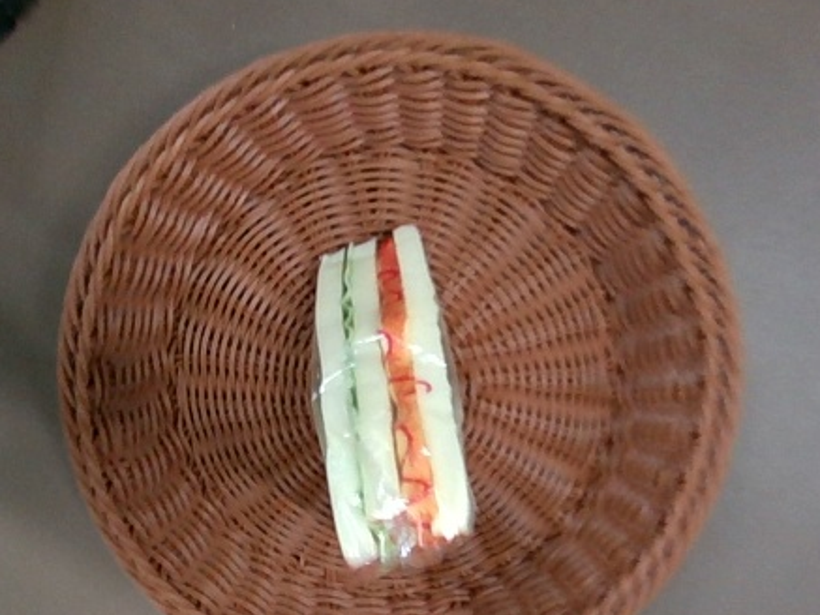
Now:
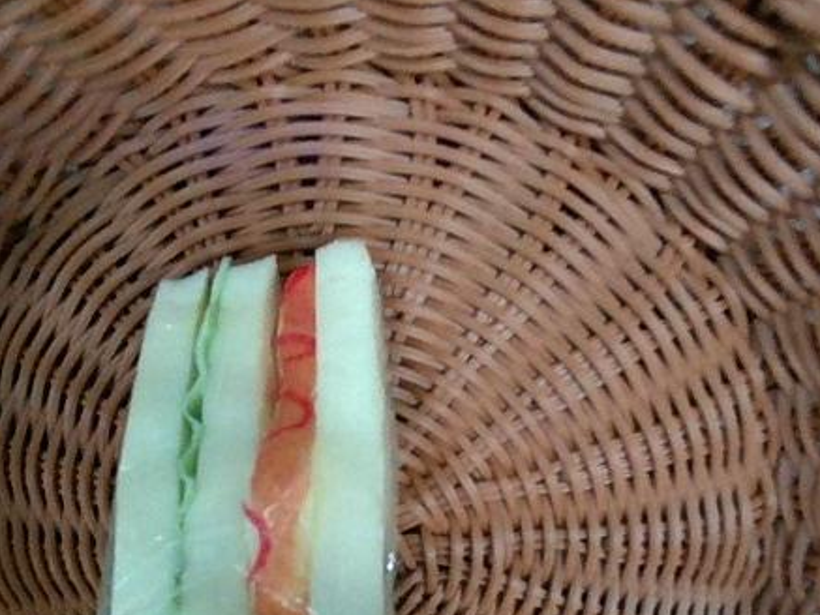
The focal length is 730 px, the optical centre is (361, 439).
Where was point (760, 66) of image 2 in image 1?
[571, 144]
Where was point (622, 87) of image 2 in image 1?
[518, 153]
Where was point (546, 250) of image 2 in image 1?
[490, 230]
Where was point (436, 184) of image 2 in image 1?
[435, 200]
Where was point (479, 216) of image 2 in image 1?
[457, 215]
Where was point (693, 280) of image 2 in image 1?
[563, 244]
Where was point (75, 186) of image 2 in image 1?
[253, 206]
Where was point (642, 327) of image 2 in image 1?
[539, 267]
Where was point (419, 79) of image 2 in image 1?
[425, 151]
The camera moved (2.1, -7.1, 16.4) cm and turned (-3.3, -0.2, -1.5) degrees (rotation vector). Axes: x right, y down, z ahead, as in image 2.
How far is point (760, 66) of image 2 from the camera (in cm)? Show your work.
Same point in image 1: (571, 144)
Lens distortion: small
Without the rotation = (571, 144) rotated by (3.3, 0.2, 1.5) degrees = (588, 99)
Parallax in x = 588 - 760 = -172 px
Pixels from centre = 588 - 361 = 227 px
Depth = (focal length * move right - pixels from centre * move ahead) / parallax = (730 * 2.1 - 227 * 16.4) / (-172) = (1533 - 3722.8) / (-172) = -2189.8 / (-172) = 12.7 cm
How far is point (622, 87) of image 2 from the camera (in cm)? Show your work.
Same point in image 1: (518, 153)
Lens distortion: small
Without the rotation = (518, 153) rotated by (3.3, 0.2, 1.5) degrees = (533, 107)
Parallax in x = 533 - 622 = -89 px
Pixels from centre = 533 - 361 = 172 px
Depth = (focal length * move right - pixels from centre * move ahead) / parallax = (730 * 2.1 - 172 * 16.4) / (-89) = (1533 - 2820.8) / (-89) = -1287.8 / (-89) = 14.5 cm
